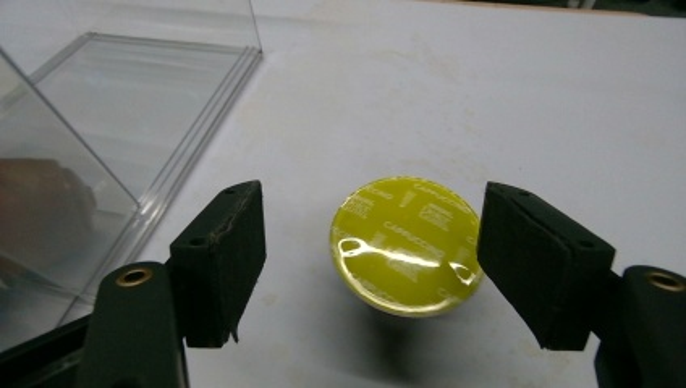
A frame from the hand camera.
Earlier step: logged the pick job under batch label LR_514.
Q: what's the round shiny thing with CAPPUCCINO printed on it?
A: It looks like a cappuccino coffee capsule.
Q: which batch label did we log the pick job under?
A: LR_514
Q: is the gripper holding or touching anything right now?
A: It doesn't look like it's holding anything; the jaws are open.
Q: What's the camera depth reading for the yellow pod at (x=406, y=244)? (Unit: cm) Digits only.
A: 12.5
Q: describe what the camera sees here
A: Two black gripper jaws are open around a shiny yellow-green capsule with a printed foil top on a white surface, with a clear plastic box or tray at the left.
